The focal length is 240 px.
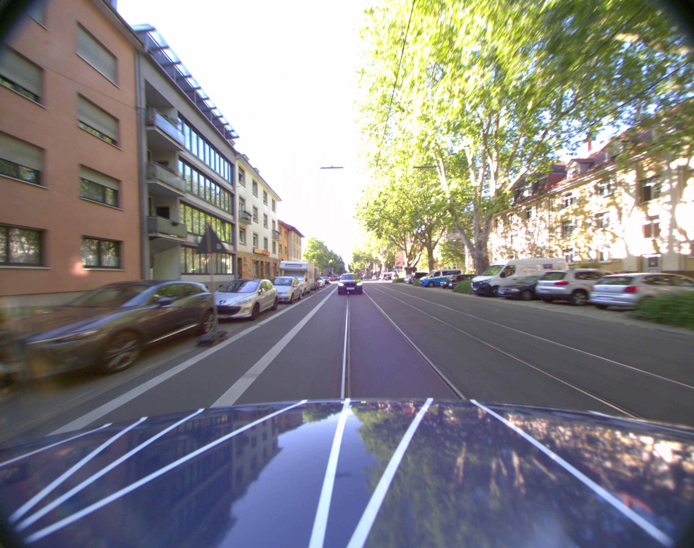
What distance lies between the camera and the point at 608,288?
9.30 meters

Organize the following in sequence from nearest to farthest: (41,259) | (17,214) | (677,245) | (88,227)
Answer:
(17,214), (41,259), (88,227), (677,245)

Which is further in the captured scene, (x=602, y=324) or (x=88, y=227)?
(x=88, y=227)

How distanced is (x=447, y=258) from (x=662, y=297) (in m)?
42.7

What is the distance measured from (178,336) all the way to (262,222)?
27333 mm

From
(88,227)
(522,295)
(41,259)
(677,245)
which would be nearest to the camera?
(41,259)

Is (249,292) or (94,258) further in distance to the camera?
(94,258)

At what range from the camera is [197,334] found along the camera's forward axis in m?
6.30

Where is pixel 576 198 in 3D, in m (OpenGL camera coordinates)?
(22.51, 7.65, -24.04)

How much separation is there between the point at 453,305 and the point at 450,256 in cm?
4159

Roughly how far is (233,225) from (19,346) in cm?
2142

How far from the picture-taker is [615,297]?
904 centimetres

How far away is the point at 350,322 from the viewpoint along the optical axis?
8.67 meters

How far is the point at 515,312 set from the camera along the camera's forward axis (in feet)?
35.3

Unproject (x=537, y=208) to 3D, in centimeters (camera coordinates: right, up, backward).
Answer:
(2224, 800, -2871)

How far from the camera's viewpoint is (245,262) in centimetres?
2528

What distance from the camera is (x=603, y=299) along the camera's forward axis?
9.38m

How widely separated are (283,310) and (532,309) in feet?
38.7

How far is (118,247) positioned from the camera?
1150cm

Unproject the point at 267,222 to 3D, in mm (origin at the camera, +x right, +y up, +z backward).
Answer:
(-10905, 7307, -32917)

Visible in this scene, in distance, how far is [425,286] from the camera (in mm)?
28215

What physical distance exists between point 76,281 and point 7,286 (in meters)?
1.96

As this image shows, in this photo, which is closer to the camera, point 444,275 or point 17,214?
point 17,214
